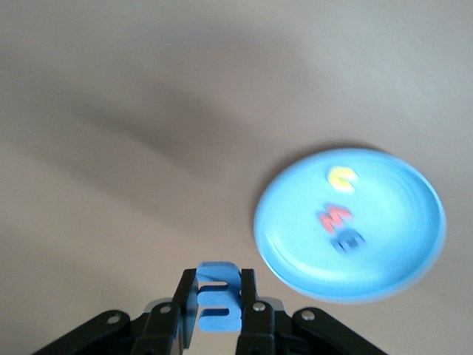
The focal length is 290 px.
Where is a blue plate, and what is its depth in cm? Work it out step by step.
Pixel: (350, 225)
Endpoints: (254, 225), (445, 225)
Apparent span = 445 − 254 = 191 px
Actual span ≈ 19.8 cm
Distance from the camera = focal length × actual span ÷ apparent span = 290 × 19.8 ÷ 191 = 30.1 cm
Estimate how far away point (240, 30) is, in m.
0.269
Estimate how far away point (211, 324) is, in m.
0.151
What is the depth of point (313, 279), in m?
0.361
